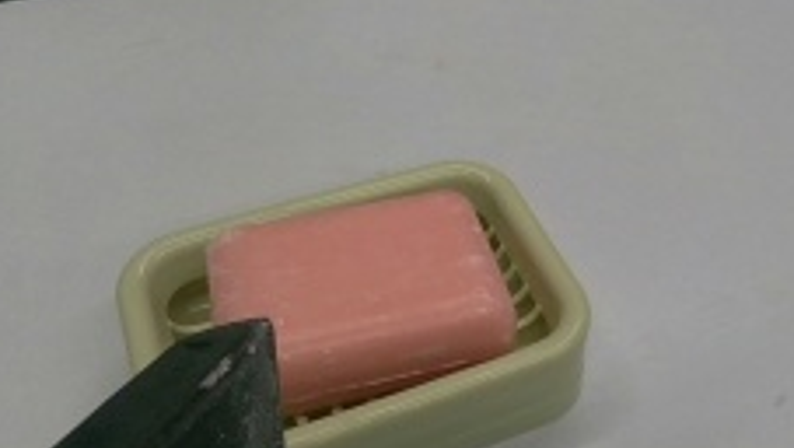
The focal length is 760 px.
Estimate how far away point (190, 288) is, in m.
0.228
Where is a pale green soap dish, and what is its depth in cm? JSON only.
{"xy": [362, 446], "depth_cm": 19.5}
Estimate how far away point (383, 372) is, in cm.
19.7
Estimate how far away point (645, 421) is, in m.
0.231
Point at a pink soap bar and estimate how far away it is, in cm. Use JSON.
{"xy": [372, 281], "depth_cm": 19.9}
